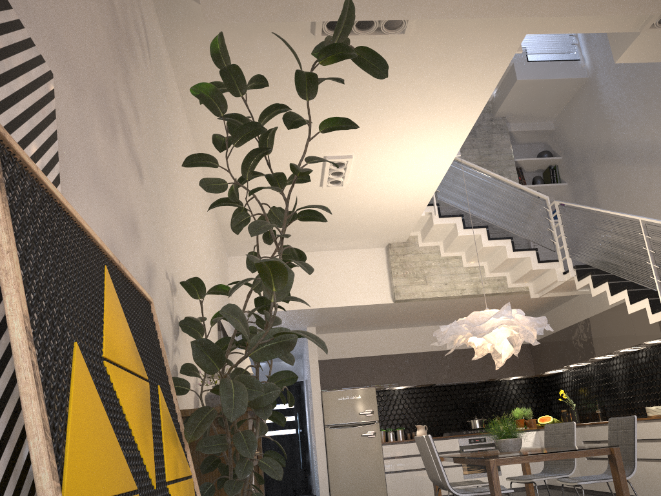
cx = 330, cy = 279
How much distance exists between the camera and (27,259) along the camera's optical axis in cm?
116

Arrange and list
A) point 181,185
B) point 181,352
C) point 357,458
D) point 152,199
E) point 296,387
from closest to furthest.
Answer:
point 152,199 < point 181,352 < point 181,185 < point 357,458 < point 296,387

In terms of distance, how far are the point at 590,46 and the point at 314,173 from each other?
4.76 meters

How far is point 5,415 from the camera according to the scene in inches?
41.4

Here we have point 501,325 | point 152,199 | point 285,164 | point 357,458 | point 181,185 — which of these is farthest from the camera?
point 357,458

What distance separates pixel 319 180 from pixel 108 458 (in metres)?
4.88

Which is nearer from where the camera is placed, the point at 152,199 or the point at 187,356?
the point at 152,199

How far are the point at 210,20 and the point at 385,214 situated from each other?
12.7 feet

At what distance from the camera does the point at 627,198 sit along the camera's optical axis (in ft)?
23.8

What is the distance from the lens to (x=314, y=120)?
4.84 meters

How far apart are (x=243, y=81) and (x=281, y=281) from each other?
1.70 meters

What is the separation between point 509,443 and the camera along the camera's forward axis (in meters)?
4.94

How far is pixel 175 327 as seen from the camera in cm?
350

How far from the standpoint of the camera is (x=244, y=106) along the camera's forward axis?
179 inches

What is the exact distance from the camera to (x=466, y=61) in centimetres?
425

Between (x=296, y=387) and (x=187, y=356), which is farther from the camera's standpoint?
(x=296, y=387)

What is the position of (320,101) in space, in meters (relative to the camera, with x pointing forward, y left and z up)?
(4.58, 0.08, 1.42)

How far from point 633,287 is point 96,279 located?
18.6ft

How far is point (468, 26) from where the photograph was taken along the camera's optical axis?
3.89 meters

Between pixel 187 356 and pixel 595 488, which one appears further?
pixel 595 488

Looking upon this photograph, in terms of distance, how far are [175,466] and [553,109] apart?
835cm

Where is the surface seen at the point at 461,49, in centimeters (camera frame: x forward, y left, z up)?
(412, -94, 166)

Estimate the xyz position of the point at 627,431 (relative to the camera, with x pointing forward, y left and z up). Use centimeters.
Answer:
(468, -243, -124)
